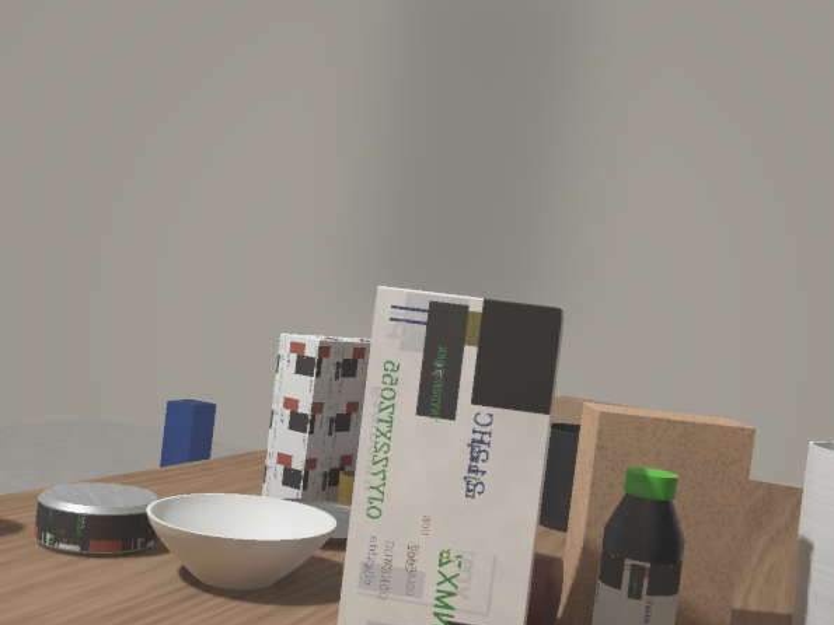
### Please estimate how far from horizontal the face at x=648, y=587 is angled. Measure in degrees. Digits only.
90

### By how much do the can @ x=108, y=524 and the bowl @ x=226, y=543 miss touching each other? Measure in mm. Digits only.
17

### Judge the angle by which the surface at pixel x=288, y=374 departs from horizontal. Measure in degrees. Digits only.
90

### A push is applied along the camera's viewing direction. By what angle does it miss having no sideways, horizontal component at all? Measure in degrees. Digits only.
89

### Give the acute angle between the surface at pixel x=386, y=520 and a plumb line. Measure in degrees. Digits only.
0

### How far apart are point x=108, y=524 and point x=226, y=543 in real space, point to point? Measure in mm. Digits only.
117

